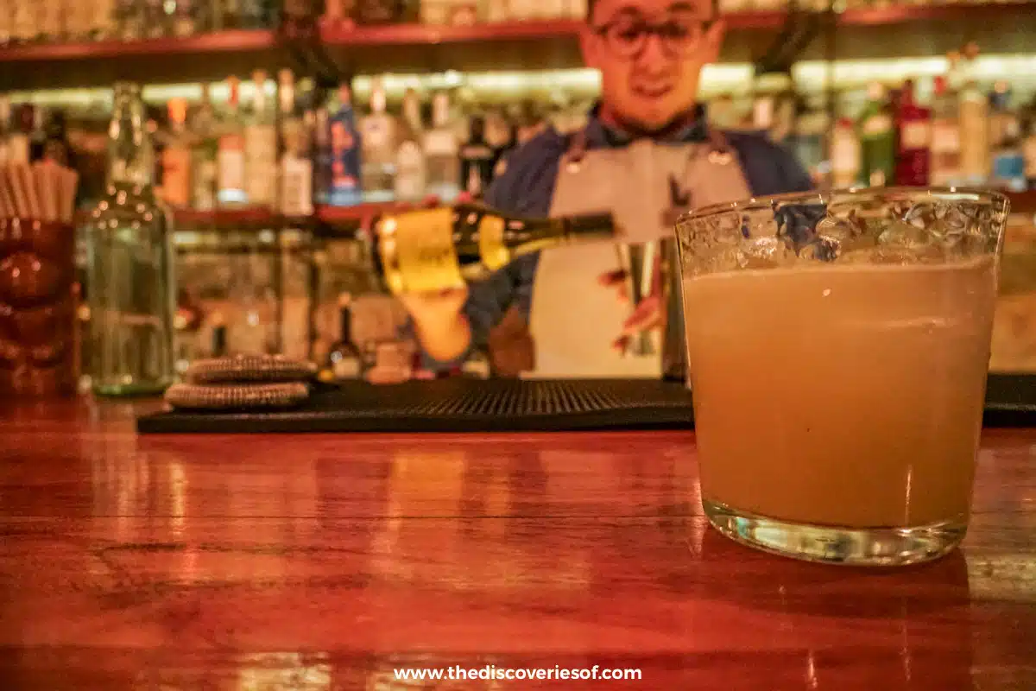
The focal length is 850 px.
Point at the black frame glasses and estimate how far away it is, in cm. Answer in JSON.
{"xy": [642, 29], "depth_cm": 108.9}
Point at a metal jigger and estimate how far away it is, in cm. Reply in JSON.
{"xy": [638, 290], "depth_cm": 90.4}
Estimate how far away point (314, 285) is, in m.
1.309
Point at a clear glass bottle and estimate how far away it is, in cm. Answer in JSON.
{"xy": [130, 263], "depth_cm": 71.7}
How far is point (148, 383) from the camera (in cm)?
71.8
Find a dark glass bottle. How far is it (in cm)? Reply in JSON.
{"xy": [344, 345], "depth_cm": 121.7}
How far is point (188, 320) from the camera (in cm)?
125.1
